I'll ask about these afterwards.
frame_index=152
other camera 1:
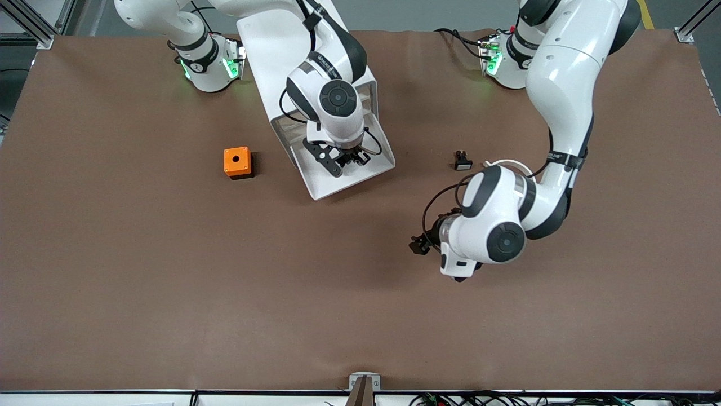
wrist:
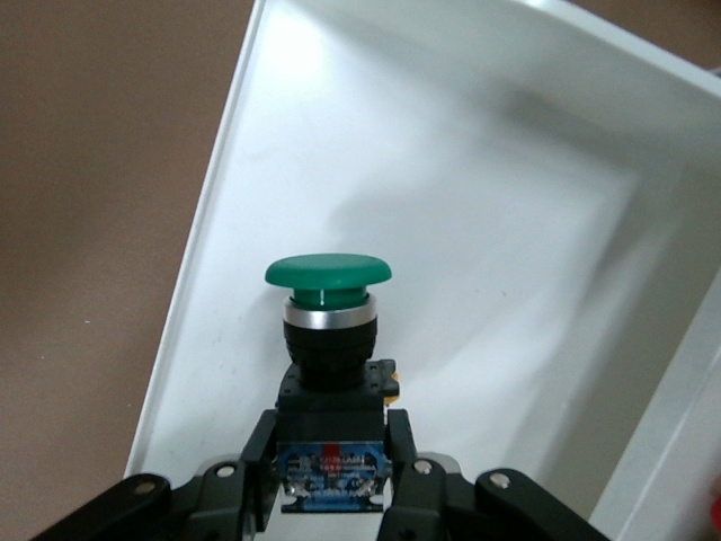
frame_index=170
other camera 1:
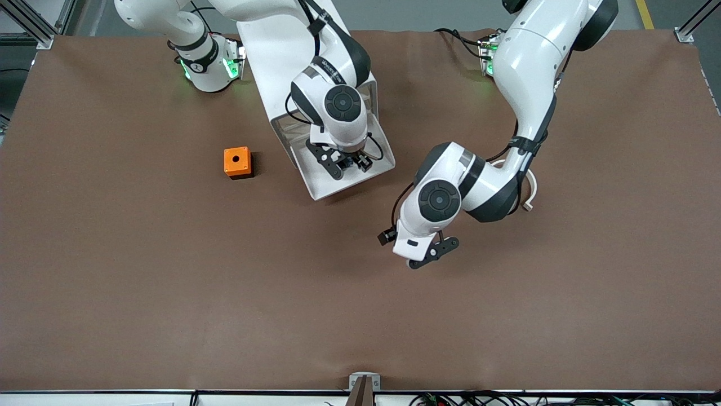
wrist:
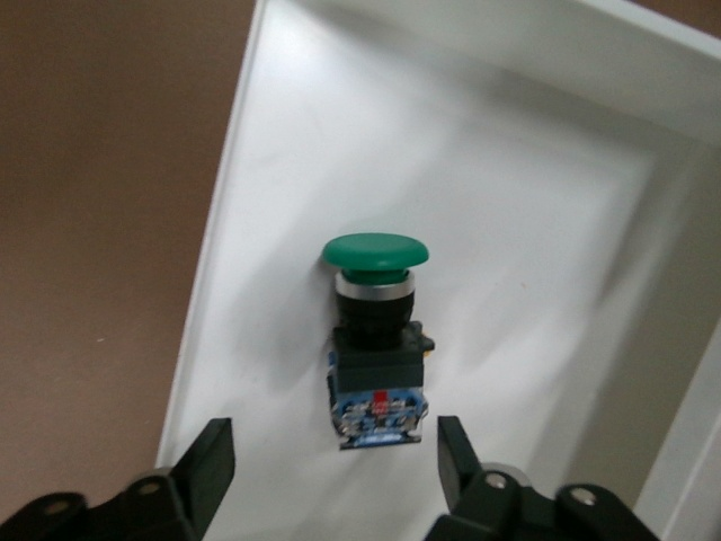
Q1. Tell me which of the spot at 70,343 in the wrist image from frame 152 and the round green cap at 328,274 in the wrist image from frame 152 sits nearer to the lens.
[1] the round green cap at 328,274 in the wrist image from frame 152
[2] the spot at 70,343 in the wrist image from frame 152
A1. 1

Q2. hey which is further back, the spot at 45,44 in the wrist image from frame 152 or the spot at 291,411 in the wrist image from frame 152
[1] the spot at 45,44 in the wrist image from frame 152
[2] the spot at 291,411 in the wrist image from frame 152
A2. 1

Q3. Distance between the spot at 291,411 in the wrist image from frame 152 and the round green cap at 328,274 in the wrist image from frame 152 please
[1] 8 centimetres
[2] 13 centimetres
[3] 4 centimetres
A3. 3

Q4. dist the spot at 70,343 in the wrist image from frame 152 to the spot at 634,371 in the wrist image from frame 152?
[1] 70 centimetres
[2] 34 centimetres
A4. 2

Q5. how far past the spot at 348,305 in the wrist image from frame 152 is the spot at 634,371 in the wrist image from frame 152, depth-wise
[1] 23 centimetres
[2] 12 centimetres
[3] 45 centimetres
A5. 2

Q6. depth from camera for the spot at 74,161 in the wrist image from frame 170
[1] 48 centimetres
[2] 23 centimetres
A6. 2

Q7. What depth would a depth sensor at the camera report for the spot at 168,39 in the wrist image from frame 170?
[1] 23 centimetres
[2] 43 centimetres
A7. 1

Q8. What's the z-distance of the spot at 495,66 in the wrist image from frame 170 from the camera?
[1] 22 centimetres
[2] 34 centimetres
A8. 1

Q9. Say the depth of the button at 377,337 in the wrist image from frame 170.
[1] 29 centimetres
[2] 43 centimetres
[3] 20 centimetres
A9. 3

